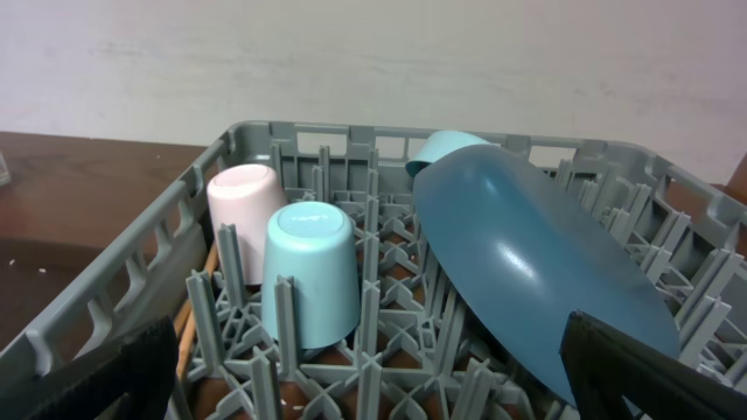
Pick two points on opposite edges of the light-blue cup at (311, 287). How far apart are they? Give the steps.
Actual span ≈ 10.1 cm
Opposite edges: (311, 202), (311, 348)
Span in the image = 348 - 202 = 146 px
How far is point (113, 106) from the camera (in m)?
0.60
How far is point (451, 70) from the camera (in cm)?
55.2
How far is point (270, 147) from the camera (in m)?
0.46
